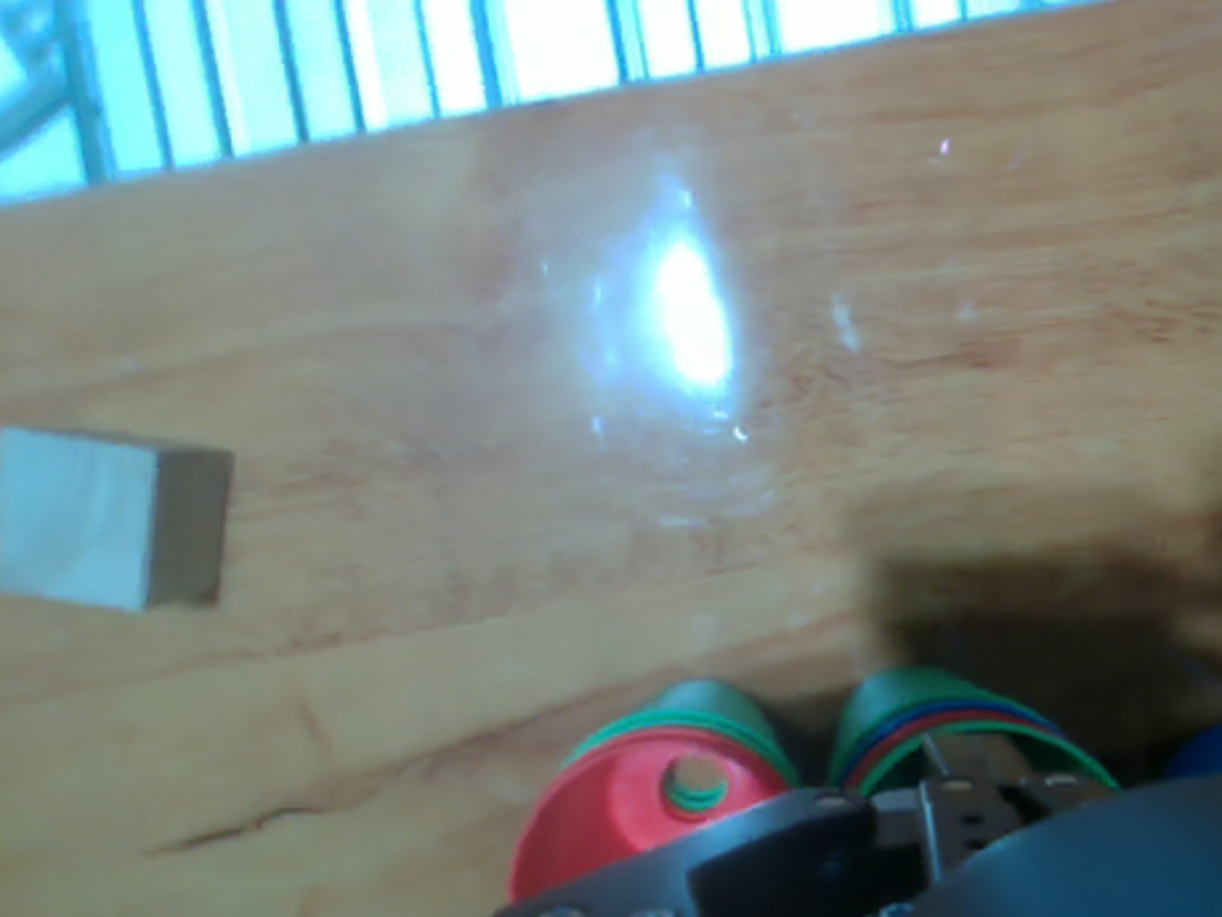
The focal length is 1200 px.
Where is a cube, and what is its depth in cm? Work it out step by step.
Location: (107, 501)
Opposite edges: (97, 604), (117, 435)
Apparent size = √((117 - 97)² + (604 - 435)²) = 170 px
Physical size ≈ 5.1 cm
Distance from the camera = focal length × physical size / apparent size = 1200 × 5.1 / 170 = 36.0 cm
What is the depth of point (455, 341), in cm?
40.8
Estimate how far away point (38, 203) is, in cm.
40.4
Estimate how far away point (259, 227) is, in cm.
40.5
